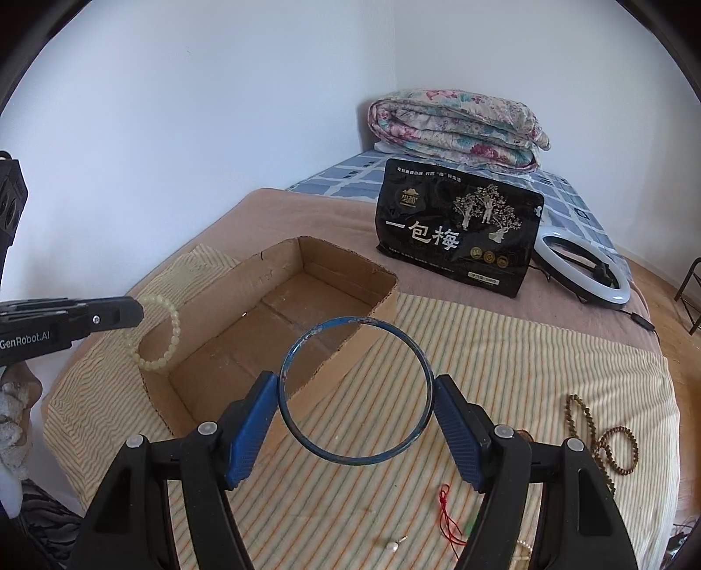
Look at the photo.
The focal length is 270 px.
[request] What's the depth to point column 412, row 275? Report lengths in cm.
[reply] 38.3 cm.
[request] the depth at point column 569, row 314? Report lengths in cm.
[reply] 31.1 cm.
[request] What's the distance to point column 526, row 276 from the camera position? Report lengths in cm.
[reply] 37.7 cm.
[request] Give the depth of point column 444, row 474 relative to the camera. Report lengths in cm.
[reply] 18.7 cm.
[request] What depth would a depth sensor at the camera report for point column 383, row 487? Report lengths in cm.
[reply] 18.4 cm.
